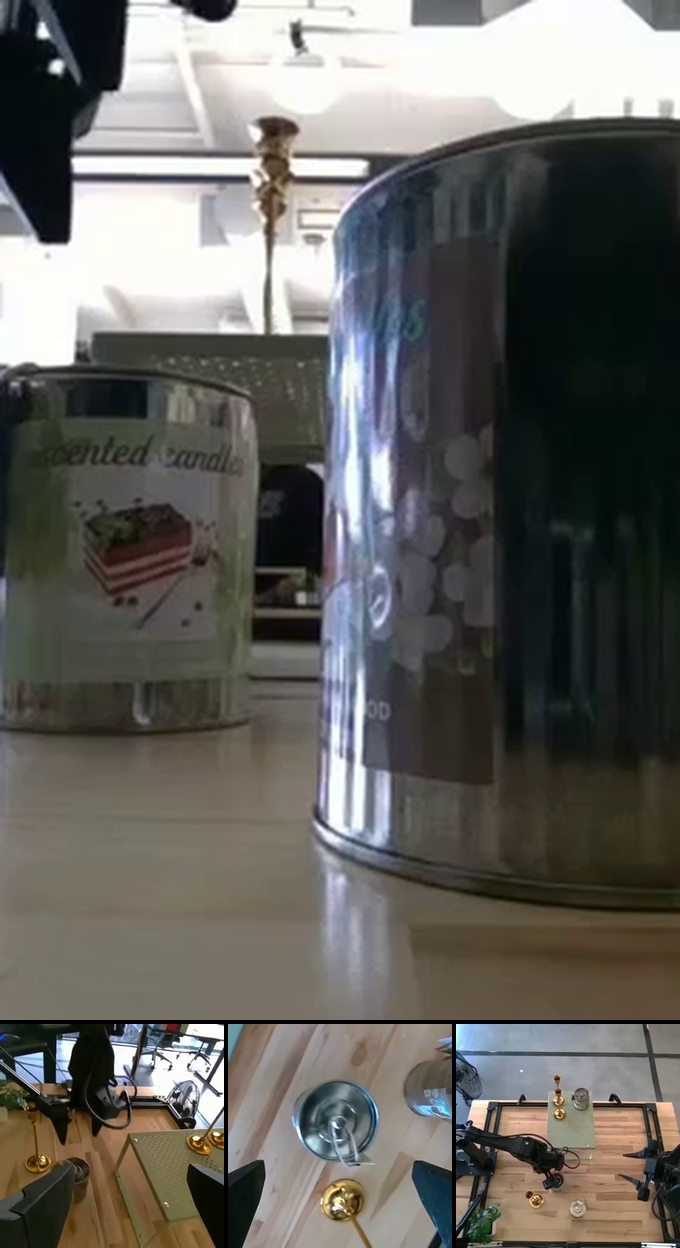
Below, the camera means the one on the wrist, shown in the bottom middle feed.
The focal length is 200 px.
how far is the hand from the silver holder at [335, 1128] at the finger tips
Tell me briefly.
The gap is 80 mm.
